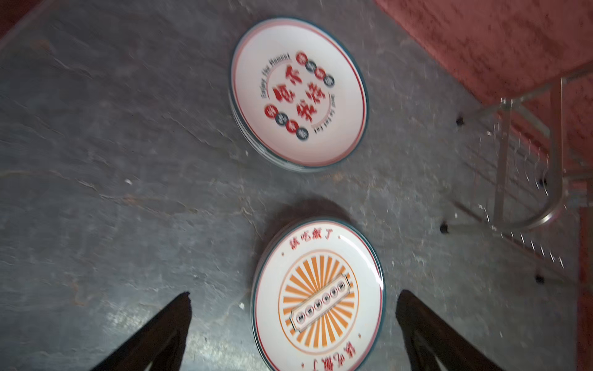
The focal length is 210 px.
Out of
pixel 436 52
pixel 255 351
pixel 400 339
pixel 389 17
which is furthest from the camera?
pixel 436 52

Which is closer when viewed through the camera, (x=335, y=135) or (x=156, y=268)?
(x=156, y=268)

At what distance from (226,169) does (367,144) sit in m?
0.236

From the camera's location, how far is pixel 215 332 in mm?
246

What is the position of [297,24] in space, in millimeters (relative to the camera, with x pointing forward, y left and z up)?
(292, -5, 209)

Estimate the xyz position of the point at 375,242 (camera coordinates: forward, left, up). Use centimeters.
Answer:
(33.9, -13.2, -9.0)

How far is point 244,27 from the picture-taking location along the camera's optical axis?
31.0 cm

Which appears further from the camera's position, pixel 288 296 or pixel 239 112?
pixel 288 296

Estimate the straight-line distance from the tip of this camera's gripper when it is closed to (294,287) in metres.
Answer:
0.184

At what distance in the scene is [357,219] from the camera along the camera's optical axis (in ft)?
1.096

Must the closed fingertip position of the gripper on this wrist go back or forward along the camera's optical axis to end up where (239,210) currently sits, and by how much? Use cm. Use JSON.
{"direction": "forward", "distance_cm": 17.8}

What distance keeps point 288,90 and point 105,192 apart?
0.243m

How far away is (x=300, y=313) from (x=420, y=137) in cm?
36.7

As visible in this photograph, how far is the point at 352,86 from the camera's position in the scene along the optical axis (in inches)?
12.39

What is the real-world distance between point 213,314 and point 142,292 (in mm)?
80

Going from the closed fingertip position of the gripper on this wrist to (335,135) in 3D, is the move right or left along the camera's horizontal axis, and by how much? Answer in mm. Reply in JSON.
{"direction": "right", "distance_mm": 58}

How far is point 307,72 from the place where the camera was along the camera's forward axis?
11.86 inches

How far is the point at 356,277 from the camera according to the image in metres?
0.295

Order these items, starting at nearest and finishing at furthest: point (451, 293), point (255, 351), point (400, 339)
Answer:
point (255, 351)
point (400, 339)
point (451, 293)

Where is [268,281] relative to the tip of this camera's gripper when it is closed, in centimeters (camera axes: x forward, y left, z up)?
(15.1, 3.0, -5.8)

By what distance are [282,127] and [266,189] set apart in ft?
0.267

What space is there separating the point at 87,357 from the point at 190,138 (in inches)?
9.15

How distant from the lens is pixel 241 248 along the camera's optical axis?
269 mm

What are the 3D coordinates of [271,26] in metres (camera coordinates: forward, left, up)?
(0.276, 0.030, 0.196)

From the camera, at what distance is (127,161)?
0.238 m

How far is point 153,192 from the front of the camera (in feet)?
0.795

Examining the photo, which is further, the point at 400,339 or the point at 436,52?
the point at 436,52
